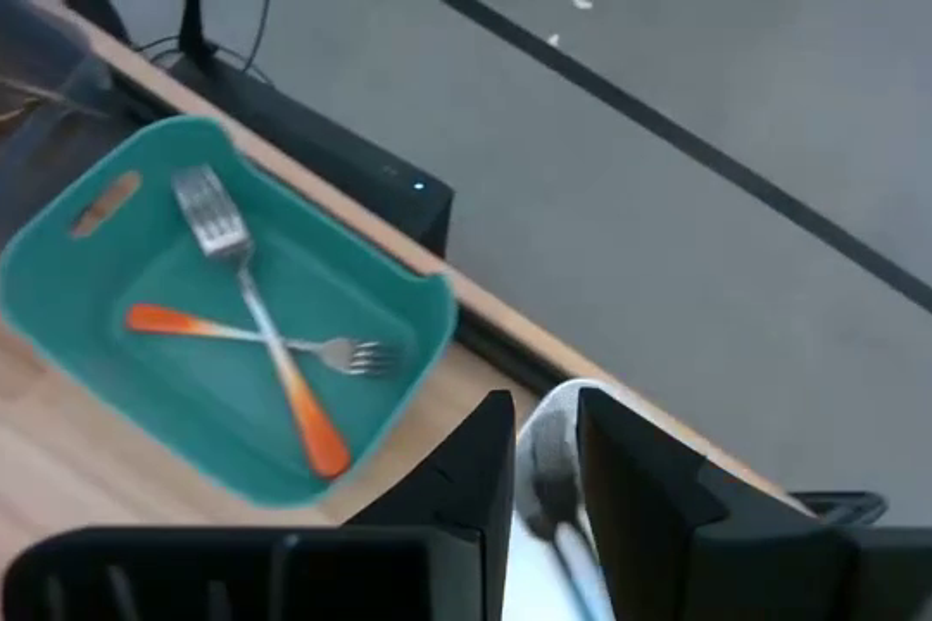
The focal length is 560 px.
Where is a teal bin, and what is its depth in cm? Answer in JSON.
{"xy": [188, 385], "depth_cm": 33.5}
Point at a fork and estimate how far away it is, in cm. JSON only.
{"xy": [209, 207], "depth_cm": 34.2}
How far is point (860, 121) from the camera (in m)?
1.655
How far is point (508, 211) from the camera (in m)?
1.379
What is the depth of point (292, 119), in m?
0.817
